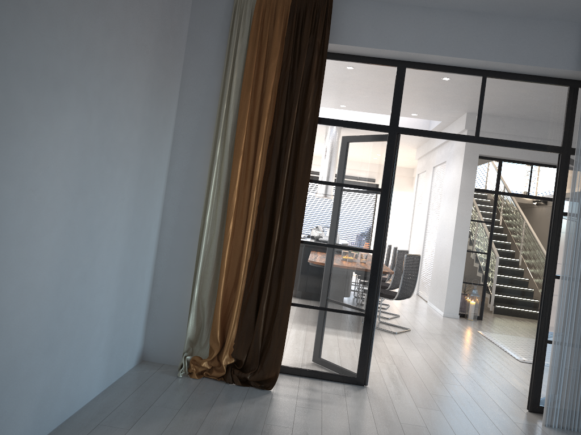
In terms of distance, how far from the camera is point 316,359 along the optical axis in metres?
4.15

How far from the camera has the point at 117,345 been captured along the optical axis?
345cm

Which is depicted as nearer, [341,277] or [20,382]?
[20,382]

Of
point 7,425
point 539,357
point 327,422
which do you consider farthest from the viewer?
point 539,357

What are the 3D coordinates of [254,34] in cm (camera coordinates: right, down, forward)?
(-29, -135, 399)

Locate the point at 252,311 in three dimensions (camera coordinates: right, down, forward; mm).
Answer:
(-288, 818, 3844)

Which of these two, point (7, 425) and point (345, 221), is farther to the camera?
point (345, 221)

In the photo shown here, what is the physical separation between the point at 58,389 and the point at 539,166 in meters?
7.95

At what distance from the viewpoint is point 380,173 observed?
13.6 feet

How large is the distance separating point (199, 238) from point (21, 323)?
5.83 ft

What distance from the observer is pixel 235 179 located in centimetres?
389

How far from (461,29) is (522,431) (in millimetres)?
3030

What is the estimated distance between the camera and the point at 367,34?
398 centimetres

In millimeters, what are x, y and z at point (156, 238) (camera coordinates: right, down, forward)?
(-1060, 272, 3973)

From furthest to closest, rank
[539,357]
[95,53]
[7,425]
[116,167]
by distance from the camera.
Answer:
[539,357] → [116,167] → [95,53] → [7,425]

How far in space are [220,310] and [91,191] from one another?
4.88 feet

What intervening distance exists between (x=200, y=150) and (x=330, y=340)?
1875 mm

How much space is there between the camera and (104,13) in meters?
2.64

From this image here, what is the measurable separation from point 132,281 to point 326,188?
5.55 ft

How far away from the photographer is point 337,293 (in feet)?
13.6

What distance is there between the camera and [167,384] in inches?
140

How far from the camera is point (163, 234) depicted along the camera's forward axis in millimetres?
4034

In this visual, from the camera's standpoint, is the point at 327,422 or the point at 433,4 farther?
the point at 433,4
